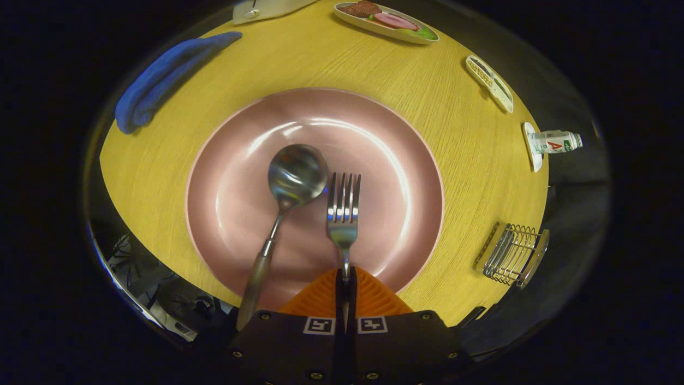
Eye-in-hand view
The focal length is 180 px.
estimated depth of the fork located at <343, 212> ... 0.13 meters.
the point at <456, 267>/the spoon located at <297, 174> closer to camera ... The spoon located at <297, 174>.
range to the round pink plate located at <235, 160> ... 0.11 meters.
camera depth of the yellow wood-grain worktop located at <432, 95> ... 0.16 meters.
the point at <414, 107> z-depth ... 0.15 meters.
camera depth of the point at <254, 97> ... 0.12 meters.
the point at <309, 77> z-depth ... 0.13 meters.
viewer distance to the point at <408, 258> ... 0.14 meters.
